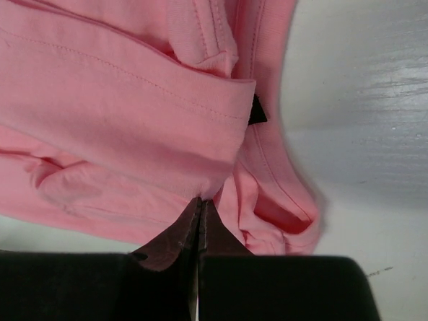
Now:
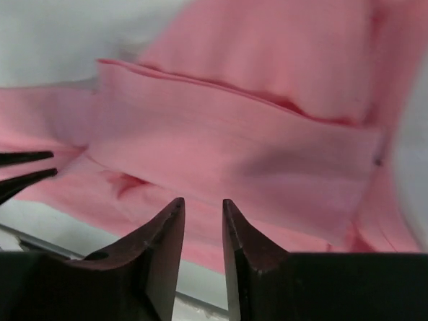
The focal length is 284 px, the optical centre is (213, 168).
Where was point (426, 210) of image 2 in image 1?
[310, 160]
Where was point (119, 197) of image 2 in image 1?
[38, 185]
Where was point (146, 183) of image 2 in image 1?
[66, 168]
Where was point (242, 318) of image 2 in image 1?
on the gripper
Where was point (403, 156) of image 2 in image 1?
[282, 112]
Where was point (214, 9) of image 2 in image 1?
out of view
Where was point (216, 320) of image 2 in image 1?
hidden
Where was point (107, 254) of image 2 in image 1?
on the gripper
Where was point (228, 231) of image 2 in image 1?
on the gripper
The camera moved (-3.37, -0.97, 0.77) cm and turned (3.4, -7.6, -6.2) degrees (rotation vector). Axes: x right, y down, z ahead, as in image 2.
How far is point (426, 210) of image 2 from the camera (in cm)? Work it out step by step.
Same point in image 1: (310, 160)
Lens distortion: small
With the camera's turn undone = (310, 160) rotated by (-3.4, 7.6, 6.2) degrees = (354, 190)
Parallax in x = 354 - 426 = -72 px
Pixels from centre = 354 - 213 = 141 px
Depth = (focal length * move right - pixels from centre * move ahead) / parallax = (284 * (-3.37) - 141 * 0.77) / (-72) = (-957.08 - 108.57) / (-72) = -1065.65 / (-72) = 14.8 cm
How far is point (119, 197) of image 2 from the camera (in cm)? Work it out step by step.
Same point in image 1: (38, 185)
Lens distortion: small
With the camera's turn undone = (38, 185) rotated by (-3.4, 7.6, 6.2) degrees = (84, 184)
Parallax in x = 84 - 119 = -35 px
Pixels from centre = 84 - 213 = -129 px
Depth = (focal length * move right - pixels from centre * move ahead) / parallax = (284 * (-3.37) - (-129) * 0.77) / (-35) = (-957.08 - (-99.33)) / (-35) = -857.75 / (-35) = 24.5 cm
